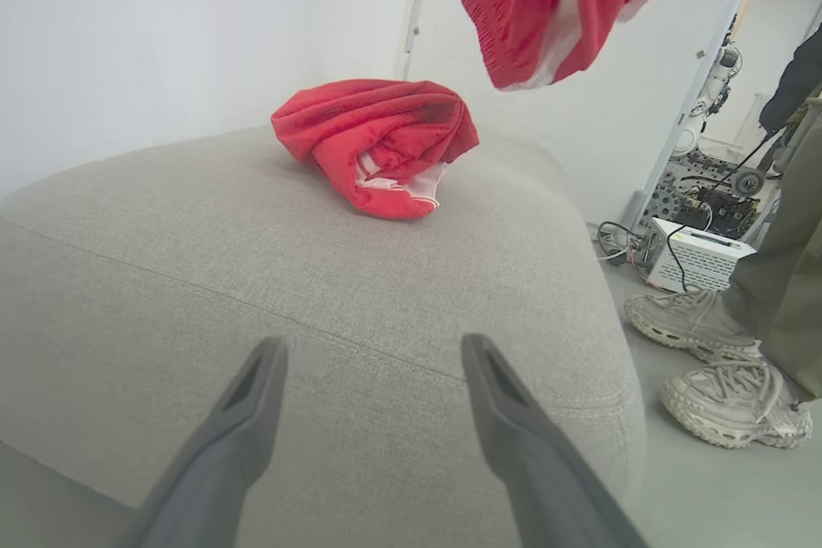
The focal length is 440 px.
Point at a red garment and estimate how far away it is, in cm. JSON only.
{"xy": [382, 130], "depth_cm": 36.7}
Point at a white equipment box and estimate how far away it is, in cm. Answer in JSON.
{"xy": [708, 253], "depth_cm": 126.9}
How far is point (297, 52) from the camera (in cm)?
95.4
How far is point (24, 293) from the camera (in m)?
0.312
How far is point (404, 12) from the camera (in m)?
1.482
